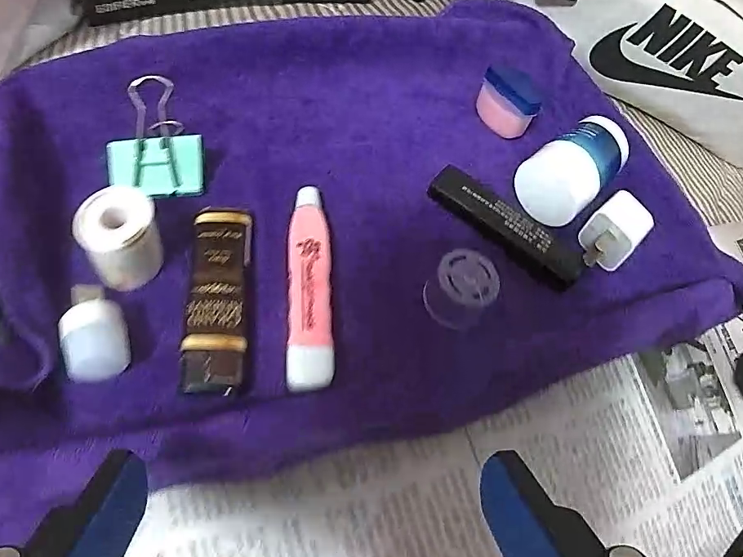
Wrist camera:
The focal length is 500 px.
Operator: Is the list [the pink pen-like tube at (310, 298), the white USB plug] already sorted by image x from largest to smallest, with x growing rightward?
Robot: Yes.
Operator: A vertical line sweeps across the photo from right to left. Which does it reach last, the green binder clip or the blue lid?
Robot: The green binder clip.
Operator: Suppose this photo were printed on window glass so it reads correctly from indoors. Seen from indoors, is the black bar to the left or right of the white tape roll?
Robot: Right.
Operator: If the white USB plug and the black bar were swept rightward together in the camera's view, which of the black bar or the white USB plug would be at the back, liable to be bumped from behind?
Robot: The white USB plug.
